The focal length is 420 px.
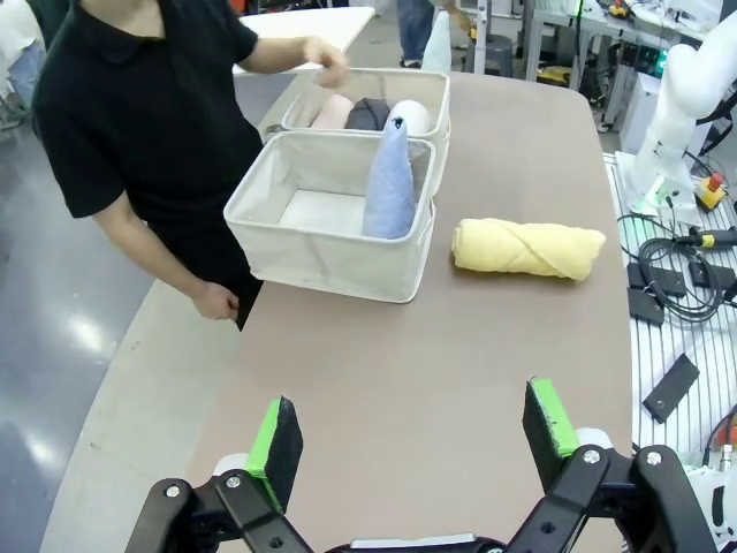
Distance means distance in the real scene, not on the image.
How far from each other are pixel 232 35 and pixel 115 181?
34.8 cm

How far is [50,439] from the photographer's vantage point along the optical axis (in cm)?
141.2

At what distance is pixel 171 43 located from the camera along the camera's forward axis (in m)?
0.527

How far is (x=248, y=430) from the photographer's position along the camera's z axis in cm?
53.4

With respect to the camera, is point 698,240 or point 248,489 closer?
point 248,489

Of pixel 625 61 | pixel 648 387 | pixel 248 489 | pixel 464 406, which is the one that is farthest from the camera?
pixel 625 61

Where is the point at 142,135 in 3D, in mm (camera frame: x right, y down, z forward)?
(-355, -230, 565)

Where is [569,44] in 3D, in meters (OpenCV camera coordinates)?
(1.332, -1.557, 2.206)

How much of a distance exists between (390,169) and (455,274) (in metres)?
0.195

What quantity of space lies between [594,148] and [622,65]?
170.9 cm

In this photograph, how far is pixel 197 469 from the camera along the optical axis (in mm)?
504

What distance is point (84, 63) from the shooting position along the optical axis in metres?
0.441

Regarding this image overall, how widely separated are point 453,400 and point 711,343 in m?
0.633

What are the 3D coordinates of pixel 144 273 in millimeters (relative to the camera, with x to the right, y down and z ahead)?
(-1119, -37, 1896)

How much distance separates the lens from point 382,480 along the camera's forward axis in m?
0.484

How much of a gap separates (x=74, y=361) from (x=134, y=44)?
1.746 metres

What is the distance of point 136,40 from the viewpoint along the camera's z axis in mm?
472

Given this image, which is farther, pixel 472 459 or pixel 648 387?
pixel 648 387

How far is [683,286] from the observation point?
73.8cm

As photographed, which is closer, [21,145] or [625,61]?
[625,61]

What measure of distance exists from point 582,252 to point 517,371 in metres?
0.204

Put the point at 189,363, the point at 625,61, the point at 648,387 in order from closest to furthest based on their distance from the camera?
1. the point at 648,387
2. the point at 189,363
3. the point at 625,61

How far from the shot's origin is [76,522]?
1194 mm
